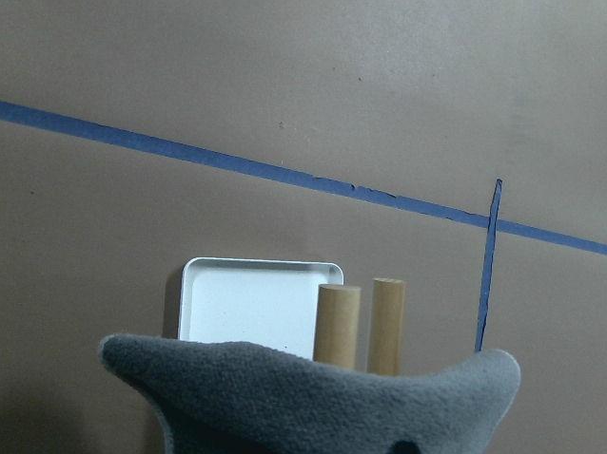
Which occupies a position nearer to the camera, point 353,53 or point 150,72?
point 150,72

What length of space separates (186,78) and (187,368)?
19.1cm

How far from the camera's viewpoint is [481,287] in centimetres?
36.1

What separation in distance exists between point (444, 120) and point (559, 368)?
9.82 inches

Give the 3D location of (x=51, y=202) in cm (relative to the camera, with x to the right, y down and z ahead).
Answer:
(-13.6, -1.3, 23.9)

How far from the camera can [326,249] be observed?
0.305 m

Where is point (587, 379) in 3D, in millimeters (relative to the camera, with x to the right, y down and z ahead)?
(267, 143, 412)

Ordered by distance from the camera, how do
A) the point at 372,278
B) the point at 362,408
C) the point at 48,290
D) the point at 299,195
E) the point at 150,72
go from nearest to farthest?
1. the point at 362,408
2. the point at 48,290
3. the point at 150,72
4. the point at 299,195
5. the point at 372,278

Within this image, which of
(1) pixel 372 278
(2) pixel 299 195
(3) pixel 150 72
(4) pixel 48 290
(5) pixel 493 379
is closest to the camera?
(5) pixel 493 379

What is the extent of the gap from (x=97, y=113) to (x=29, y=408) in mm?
164

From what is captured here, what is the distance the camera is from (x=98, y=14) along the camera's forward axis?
0.250 meters

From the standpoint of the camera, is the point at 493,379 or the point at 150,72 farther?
the point at 150,72

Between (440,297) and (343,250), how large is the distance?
9.3 centimetres

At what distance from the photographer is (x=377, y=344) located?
202 mm

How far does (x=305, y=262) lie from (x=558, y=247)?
9.83 inches

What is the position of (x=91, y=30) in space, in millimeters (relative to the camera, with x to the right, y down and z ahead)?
(-119, -110, 248)

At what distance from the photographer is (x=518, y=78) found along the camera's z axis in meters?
0.380

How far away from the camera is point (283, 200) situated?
0.961 ft

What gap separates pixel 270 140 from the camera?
29.0 centimetres

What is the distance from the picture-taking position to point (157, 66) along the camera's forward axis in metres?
0.262

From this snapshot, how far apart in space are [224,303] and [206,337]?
0.075ft

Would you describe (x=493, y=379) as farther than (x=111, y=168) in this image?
No

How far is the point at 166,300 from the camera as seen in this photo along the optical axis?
0.262 meters
